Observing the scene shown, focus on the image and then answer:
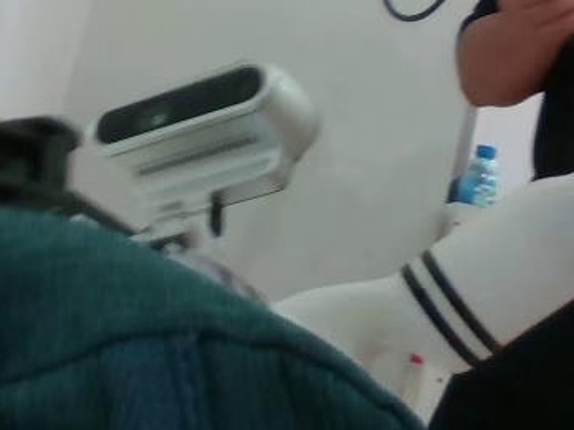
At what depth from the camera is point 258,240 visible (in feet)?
5.157

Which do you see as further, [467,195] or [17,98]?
[467,195]

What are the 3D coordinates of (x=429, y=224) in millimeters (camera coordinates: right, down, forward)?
(224, 14, 1615)

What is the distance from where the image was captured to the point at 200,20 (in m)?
1.563

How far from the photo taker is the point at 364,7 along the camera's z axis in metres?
1.593

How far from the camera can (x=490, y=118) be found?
177.2 centimetres

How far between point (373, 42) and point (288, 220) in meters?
0.313

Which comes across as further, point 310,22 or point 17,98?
point 310,22

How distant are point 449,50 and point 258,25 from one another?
1.000ft

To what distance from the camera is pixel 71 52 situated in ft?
4.976

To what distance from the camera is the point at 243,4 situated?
5.154ft

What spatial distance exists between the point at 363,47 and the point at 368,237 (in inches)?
11.84

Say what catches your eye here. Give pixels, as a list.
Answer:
- bag (30, 415)

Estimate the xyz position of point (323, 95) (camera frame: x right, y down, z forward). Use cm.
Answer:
(5.7, -18.9, 158.6)

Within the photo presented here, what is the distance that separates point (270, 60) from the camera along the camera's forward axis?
5.173 feet

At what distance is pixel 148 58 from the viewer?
61.15 inches

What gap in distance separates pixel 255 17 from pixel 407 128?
297mm
